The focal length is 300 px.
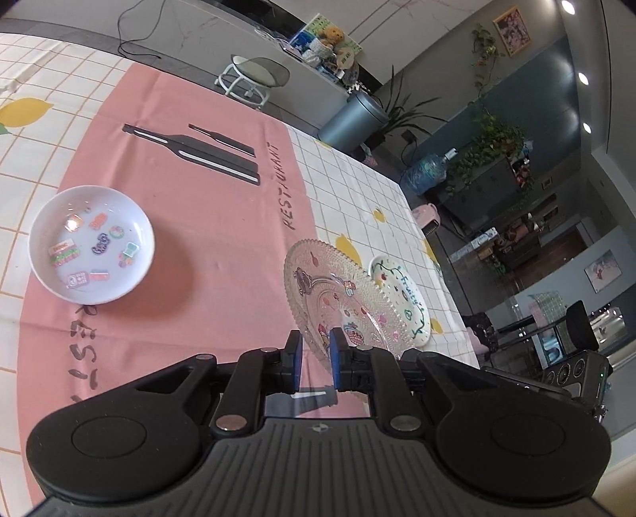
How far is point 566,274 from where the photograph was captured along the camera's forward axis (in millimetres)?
2960

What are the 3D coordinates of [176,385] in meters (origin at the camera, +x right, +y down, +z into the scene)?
(-0.043, 0.036, 0.078)

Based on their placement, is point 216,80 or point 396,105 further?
point 396,105

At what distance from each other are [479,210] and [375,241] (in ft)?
10.640

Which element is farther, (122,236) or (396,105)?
(396,105)

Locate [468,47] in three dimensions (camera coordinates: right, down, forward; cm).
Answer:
(112.3, -164.2, 157.5)

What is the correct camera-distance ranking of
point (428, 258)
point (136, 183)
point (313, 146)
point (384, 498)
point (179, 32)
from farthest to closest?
1. point (179, 32)
2. point (428, 258)
3. point (313, 146)
4. point (136, 183)
5. point (384, 498)

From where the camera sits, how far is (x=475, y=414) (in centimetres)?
5.7

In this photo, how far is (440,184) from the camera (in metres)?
2.724

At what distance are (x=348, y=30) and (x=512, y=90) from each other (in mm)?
1626

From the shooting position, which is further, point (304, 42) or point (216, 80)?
point (304, 42)

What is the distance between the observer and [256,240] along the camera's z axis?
292mm

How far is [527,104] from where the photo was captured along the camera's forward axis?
2.029m

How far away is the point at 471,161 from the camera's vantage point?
2.471m

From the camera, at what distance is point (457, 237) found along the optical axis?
306.6 cm

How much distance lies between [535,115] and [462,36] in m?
1.351

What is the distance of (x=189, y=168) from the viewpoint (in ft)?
0.896

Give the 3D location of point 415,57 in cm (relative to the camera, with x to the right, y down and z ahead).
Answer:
(68.0, -145.9, 163.1)

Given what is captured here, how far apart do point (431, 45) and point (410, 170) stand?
1.219m

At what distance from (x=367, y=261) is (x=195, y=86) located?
375mm

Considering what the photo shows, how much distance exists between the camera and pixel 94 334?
14.2 centimetres

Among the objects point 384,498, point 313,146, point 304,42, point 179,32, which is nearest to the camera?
point 384,498

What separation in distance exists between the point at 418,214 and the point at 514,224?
3247 mm
